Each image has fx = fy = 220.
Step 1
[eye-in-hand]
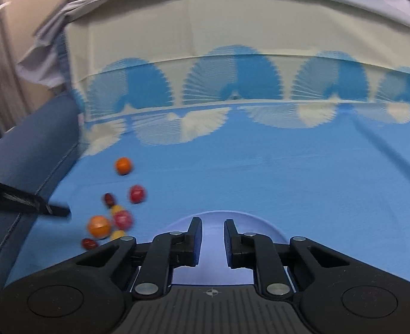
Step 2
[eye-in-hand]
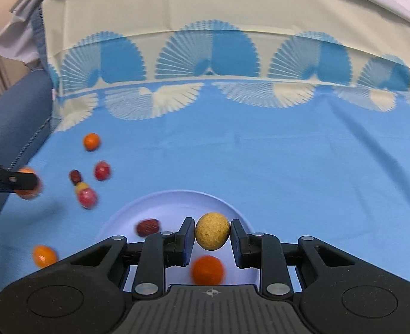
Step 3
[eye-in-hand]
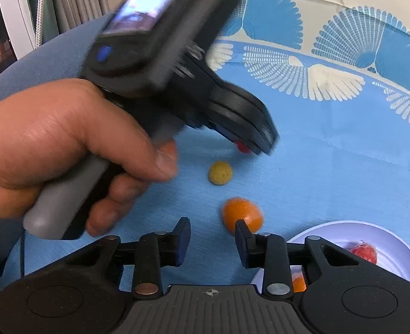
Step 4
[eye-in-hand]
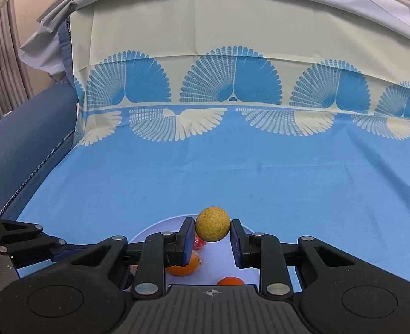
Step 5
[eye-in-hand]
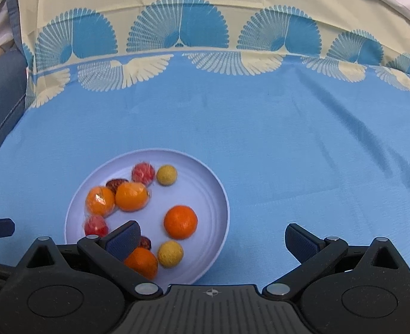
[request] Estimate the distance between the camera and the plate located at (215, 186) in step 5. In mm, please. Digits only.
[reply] 268
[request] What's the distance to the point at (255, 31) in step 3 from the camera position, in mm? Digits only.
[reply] 425
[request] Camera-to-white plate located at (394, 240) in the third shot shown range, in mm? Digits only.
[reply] 154
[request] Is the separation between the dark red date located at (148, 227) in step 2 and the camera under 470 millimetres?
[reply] yes
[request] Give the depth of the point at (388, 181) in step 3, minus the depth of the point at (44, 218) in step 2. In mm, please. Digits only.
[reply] -86
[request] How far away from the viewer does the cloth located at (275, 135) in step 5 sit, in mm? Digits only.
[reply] 354
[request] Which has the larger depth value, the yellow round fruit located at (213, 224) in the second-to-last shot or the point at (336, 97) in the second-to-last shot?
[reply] point at (336, 97) in the second-to-last shot
